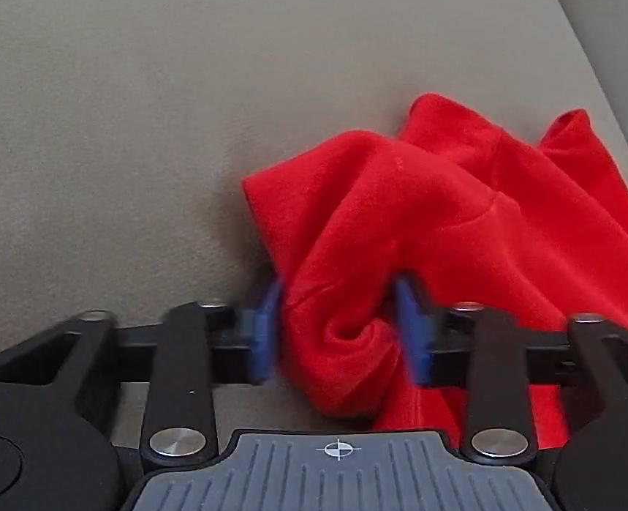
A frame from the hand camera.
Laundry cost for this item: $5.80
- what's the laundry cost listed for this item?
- The listed laundry cost is $5.80.
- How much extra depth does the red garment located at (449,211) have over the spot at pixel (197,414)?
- Looks like 3.0 inches.
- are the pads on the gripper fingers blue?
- Yes, the finger pads are blue.
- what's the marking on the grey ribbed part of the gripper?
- Circle with a crosshair
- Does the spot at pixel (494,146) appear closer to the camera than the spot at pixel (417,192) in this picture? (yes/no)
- No.
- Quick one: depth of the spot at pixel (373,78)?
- 8.4 inches or so.
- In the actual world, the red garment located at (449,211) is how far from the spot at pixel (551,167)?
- That's roughly 4.3 inches.
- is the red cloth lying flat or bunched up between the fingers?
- It's bunched up between the fingers.
